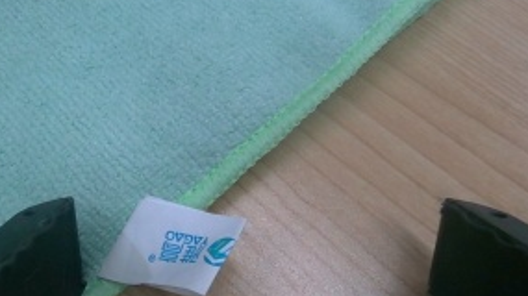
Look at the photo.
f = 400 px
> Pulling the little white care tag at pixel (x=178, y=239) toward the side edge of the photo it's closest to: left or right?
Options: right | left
left
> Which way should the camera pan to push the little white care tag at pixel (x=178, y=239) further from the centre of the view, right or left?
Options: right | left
right
